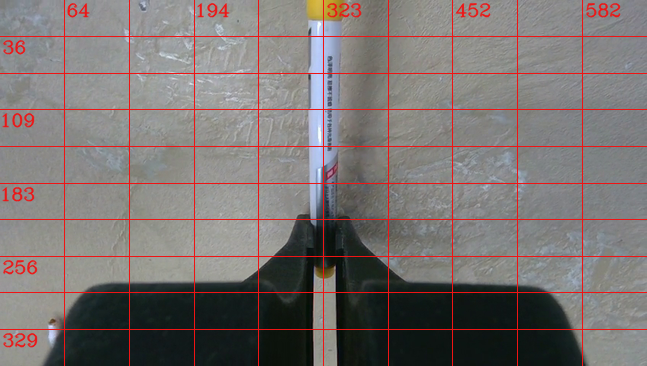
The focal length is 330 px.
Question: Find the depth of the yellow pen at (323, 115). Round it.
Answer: 11 cm

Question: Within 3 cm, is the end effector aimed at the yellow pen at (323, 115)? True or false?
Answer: false

